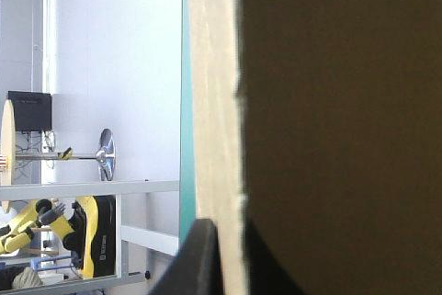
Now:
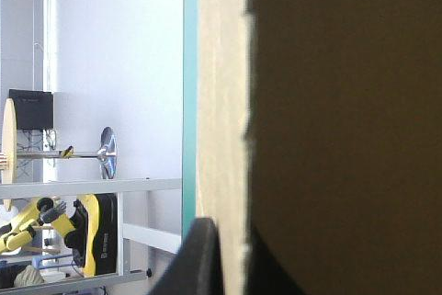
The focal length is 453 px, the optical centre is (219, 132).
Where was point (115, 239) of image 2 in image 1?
[113, 241]
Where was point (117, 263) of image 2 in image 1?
[115, 265]
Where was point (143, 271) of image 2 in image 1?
[142, 273]
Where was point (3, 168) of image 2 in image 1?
[1, 170]
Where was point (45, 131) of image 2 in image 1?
[44, 133]
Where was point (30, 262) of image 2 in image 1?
[29, 264]
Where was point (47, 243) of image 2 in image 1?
[45, 244]
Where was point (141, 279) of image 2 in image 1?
[140, 281]
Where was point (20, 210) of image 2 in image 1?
[19, 212]
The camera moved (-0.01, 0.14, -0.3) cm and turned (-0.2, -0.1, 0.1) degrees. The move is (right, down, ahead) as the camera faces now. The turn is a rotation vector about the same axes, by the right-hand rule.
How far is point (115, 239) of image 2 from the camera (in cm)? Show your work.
Same point in image 1: (113, 241)
Lens distortion: small
With the camera's turn undone = (113, 241) rotated by (0.2, 0.1, -0.1) degrees = (114, 239)
Parallax in x = 114 − 115 = -1 px, too small to triangulate
Estimated depth ≈ 292.4 cm
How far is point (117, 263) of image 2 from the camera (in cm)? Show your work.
Same point in image 1: (115, 265)
Lens distortion: small
With the camera's turn undone = (115, 265) rotated by (0.2, 0.1, -0.1) degrees = (116, 263)
Parallax in x = 116 − 117 = -1 px, too small to triangulate
Estimated depth ≈ 292.3 cm
